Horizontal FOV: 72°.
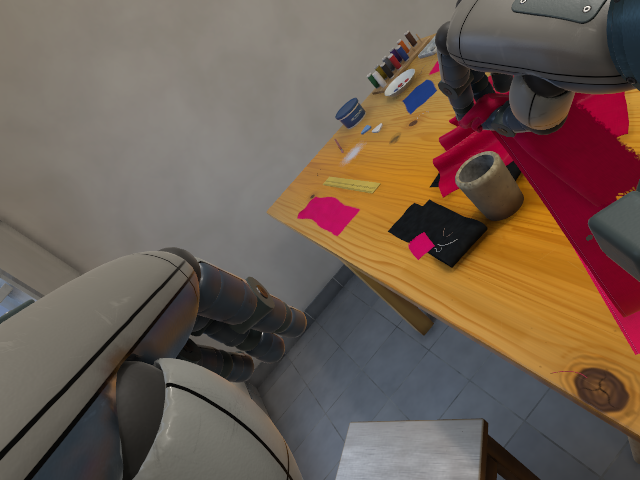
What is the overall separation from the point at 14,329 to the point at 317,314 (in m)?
2.323

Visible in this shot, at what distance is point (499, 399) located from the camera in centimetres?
134.6

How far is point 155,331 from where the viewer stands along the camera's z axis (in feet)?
0.295

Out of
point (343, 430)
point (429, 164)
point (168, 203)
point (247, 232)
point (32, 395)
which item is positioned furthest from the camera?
point (247, 232)

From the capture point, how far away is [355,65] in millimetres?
2159

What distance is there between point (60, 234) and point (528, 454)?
6.146 feet

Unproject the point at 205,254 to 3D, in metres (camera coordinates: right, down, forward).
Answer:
(-0.541, 0.069, 2.085)

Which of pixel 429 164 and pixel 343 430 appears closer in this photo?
pixel 429 164

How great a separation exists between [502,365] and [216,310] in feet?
4.798

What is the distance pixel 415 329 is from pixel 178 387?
1.762m

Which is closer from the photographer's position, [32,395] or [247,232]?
[32,395]

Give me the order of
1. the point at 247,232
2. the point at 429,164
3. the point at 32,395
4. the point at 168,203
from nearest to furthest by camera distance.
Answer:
the point at 32,395, the point at 429,164, the point at 168,203, the point at 247,232

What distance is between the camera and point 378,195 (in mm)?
1056

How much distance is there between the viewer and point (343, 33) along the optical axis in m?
2.105

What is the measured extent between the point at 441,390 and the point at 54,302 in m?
1.588

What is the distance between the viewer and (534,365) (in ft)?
1.655

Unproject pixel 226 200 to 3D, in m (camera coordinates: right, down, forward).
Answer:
(-0.439, -0.185, 2.068)

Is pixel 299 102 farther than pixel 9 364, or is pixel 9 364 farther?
pixel 299 102

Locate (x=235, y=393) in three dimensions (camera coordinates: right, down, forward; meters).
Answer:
(-0.016, 0.030, 0.086)

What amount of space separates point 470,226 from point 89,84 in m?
1.694

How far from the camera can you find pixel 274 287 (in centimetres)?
224.8

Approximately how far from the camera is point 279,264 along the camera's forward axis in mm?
2232

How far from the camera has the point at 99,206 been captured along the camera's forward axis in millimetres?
1877
